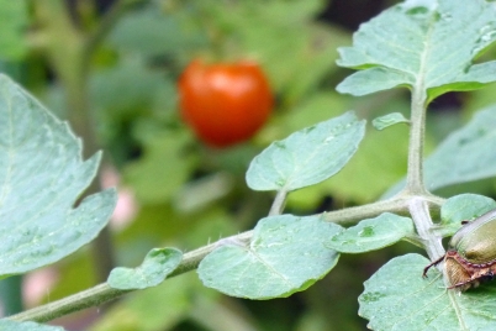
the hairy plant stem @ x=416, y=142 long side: 1.9 centimetres
